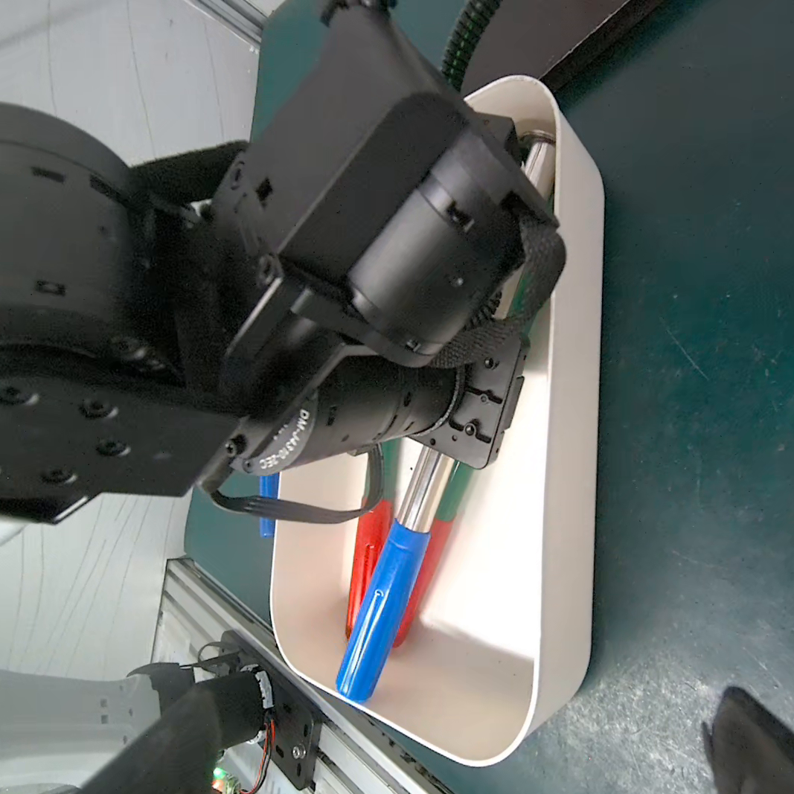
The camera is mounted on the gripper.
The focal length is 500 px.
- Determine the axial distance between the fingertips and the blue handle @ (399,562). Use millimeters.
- 199 mm.
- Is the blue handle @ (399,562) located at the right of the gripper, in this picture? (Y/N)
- N.
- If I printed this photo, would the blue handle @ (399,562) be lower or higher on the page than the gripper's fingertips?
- Higher.
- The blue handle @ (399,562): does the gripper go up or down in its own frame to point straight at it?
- Down.
